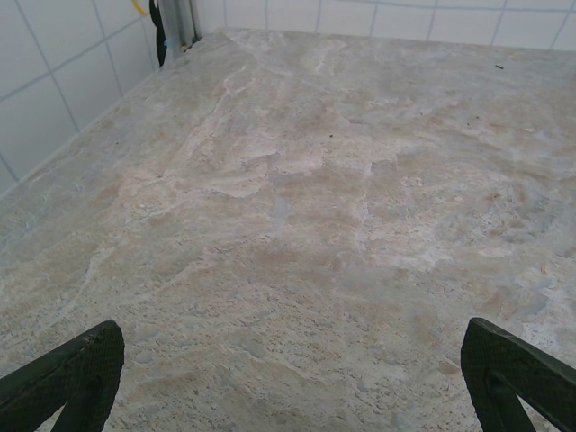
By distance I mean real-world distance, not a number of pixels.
What's the distance between pixel [355, 81] and pixel [327, 166]? Answer: 14.9 centimetres
So how far away from us is pixel [305, 217] in this picture? Answer: 21.1 centimetres
Measure the straight-line distance from pixel [216, 201] to pixel [247, 22]. Answer: 37.6 centimetres
